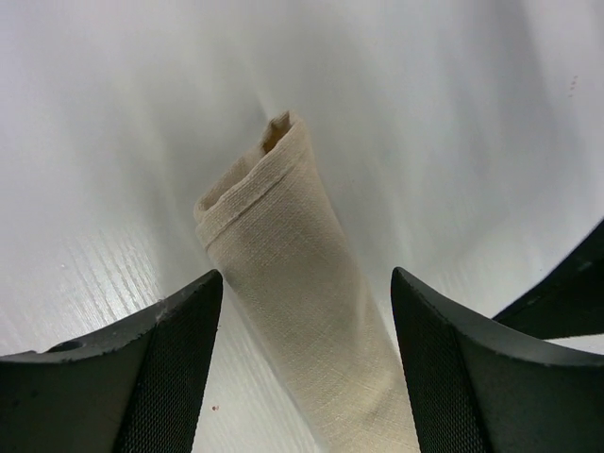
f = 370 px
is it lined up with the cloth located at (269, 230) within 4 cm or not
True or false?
true
